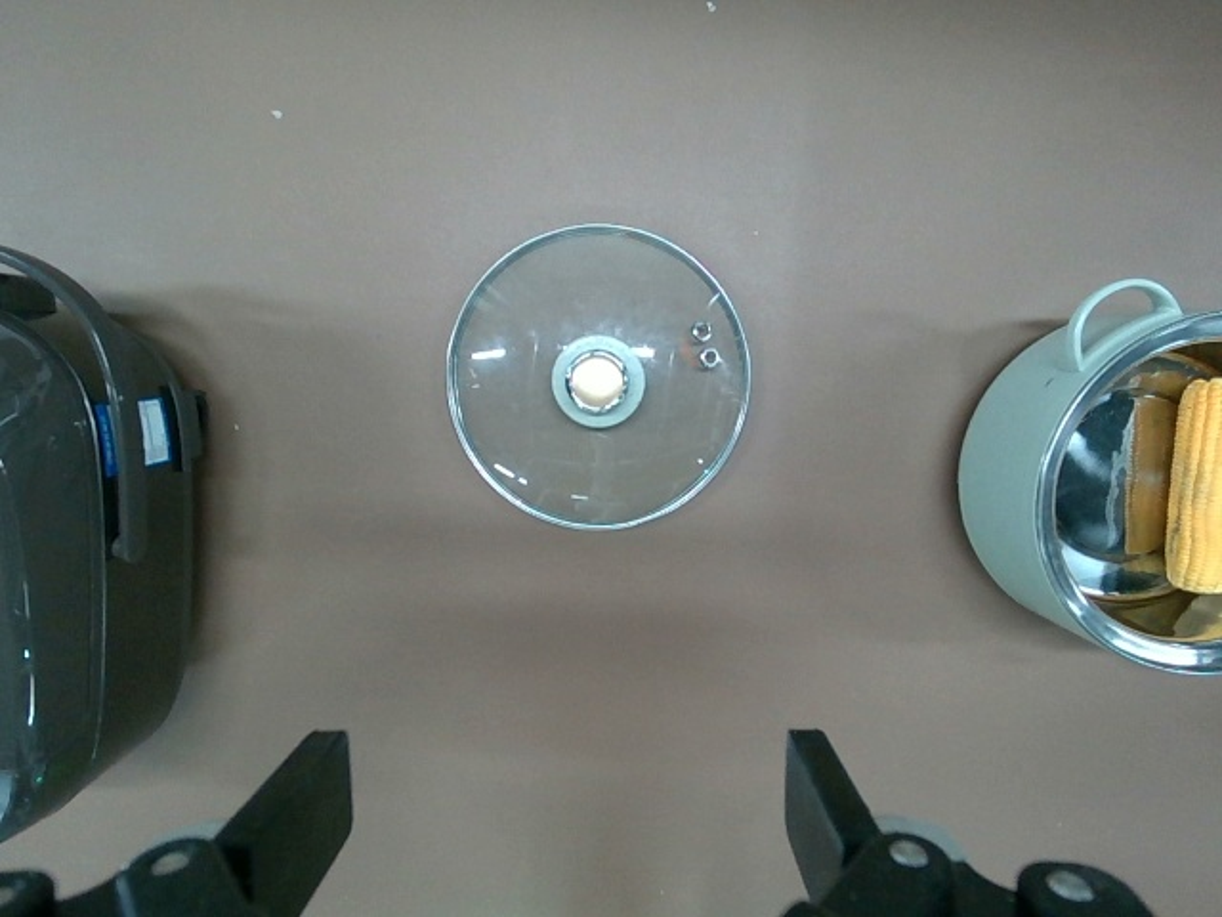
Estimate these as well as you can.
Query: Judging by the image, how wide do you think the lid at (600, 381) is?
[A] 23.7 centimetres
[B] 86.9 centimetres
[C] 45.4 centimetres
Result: [A]
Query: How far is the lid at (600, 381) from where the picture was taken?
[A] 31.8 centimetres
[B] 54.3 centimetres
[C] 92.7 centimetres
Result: [B]
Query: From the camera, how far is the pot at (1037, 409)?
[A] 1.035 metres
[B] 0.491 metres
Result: [B]
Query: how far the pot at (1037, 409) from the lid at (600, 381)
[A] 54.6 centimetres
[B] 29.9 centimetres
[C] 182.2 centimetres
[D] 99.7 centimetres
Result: [B]
